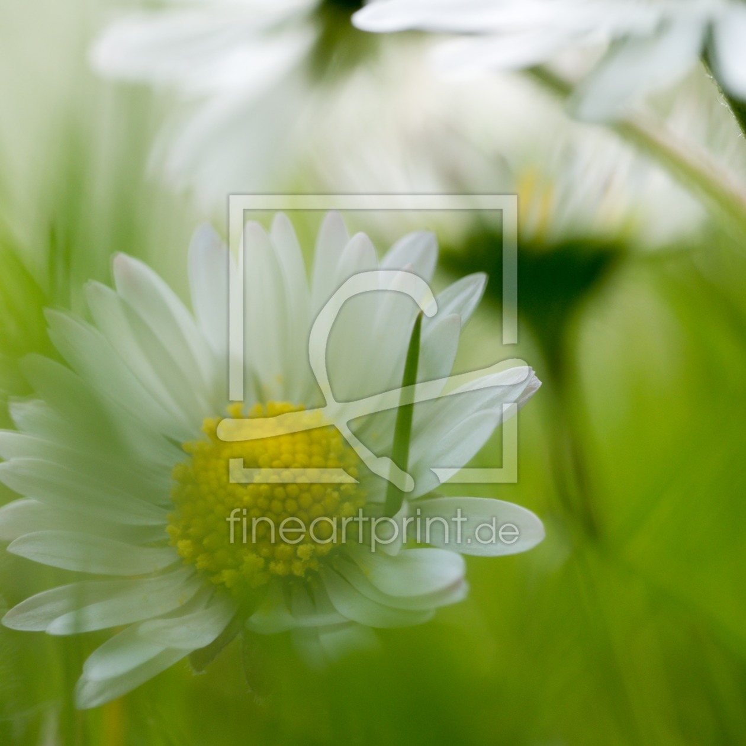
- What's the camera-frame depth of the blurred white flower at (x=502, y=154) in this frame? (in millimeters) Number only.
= 64
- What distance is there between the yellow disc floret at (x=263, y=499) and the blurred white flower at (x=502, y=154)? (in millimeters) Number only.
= 26
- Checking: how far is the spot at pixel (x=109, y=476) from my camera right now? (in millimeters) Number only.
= 46
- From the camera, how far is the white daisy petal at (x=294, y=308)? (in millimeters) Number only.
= 51
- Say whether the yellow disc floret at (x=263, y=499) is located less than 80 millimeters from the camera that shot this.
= yep
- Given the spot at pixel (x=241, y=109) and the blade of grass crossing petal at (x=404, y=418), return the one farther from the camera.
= spot at pixel (x=241, y=109)
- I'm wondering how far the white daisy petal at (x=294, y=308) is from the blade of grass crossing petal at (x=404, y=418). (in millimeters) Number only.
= 10
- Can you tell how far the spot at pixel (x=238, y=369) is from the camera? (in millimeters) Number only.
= 50
